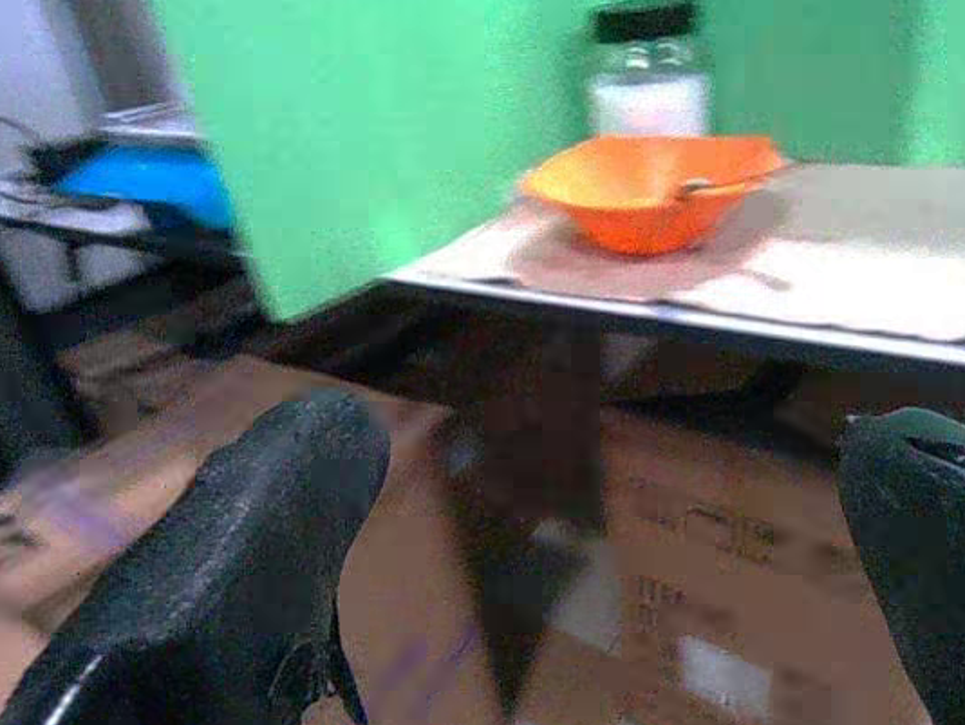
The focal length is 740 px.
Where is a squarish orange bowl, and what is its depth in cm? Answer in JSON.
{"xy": [627, 169], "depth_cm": 62.6}
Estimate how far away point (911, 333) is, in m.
0.407
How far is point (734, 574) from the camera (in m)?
0.708
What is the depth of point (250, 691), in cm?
6.7
